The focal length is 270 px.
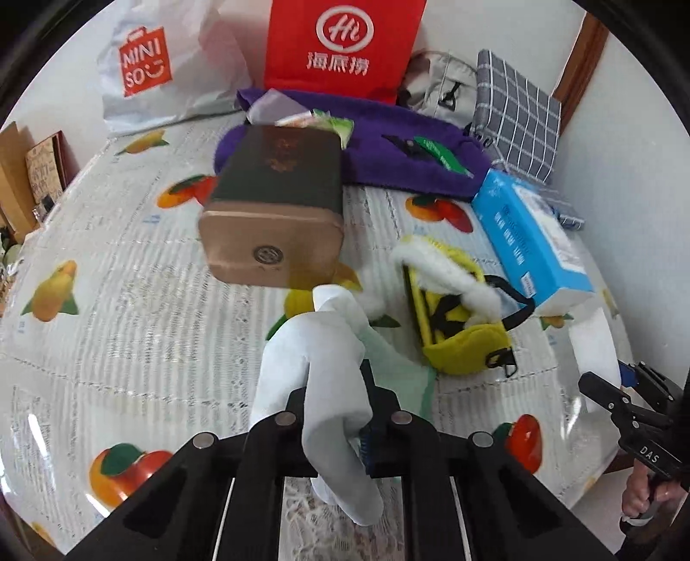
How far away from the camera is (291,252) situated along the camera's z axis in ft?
0.474

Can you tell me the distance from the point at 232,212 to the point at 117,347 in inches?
4.67

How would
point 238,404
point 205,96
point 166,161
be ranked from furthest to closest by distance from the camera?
1. point 205,96
2. point 166,161
3. point 238,404

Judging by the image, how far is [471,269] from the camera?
0.181 metres

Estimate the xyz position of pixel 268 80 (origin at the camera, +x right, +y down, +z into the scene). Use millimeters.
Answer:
(-116, -349, 303)

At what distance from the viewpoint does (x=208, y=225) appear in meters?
0.123

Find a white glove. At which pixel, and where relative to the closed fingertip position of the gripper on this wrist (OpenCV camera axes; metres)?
(315, 358), offset (-0.008, -0.014, -0.041)

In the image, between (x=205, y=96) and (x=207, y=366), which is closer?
(x=207, y=366)

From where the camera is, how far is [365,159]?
22.3 centimetres

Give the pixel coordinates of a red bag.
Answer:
[341, 43]

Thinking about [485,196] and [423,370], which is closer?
[423,370]

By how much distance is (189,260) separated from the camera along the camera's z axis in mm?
170

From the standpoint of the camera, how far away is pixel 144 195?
0.195 meters

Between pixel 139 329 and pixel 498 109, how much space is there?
543 millimetres

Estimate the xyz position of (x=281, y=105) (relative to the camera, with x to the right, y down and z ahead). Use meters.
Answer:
(-0.075, -0.247, 0.264)

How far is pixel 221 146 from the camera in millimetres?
200

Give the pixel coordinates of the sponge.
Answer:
[592,341]

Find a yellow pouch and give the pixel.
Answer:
[456,332]

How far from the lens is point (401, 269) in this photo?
0.199 m

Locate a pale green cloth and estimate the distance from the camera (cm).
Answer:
[396, 371], 15.2 cm

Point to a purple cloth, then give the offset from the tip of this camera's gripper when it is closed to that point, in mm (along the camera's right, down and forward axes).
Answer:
[400,147], offset (83, -244, 184)

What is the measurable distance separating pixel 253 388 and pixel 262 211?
0.311 ft

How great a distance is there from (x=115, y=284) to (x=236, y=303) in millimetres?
105
